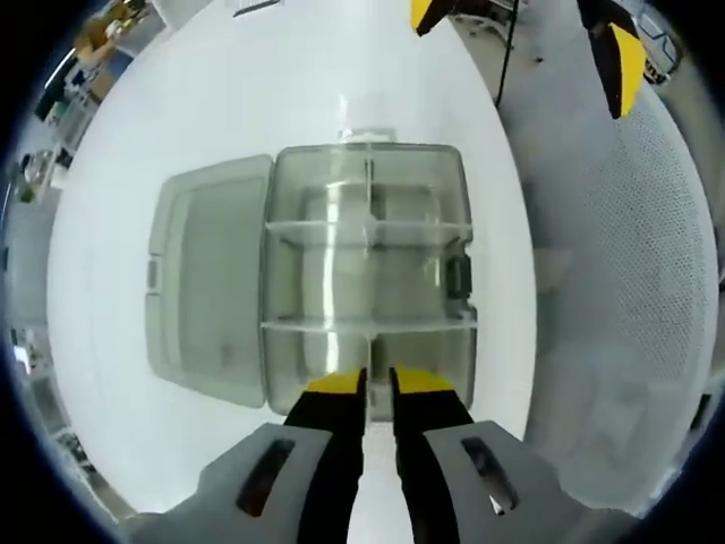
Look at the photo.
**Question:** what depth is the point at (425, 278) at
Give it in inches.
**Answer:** about 6.7 inches

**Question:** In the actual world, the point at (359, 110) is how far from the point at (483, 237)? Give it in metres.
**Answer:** about 0.158 metres

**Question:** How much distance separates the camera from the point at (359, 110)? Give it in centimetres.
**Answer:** about 19.1 centimetres

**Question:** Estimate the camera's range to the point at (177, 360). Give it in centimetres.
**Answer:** about 12.8 centimetres

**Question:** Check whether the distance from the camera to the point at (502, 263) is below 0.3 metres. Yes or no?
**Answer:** yes

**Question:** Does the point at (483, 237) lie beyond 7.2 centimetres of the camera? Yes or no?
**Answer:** yes

